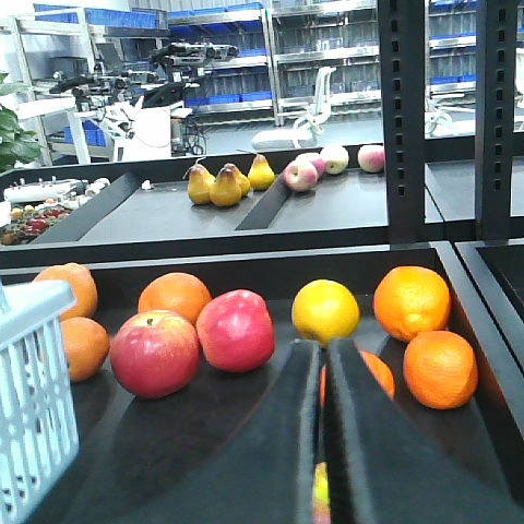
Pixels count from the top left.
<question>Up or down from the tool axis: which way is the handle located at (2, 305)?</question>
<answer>down</answer>
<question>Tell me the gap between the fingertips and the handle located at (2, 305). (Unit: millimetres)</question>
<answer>356</answer>
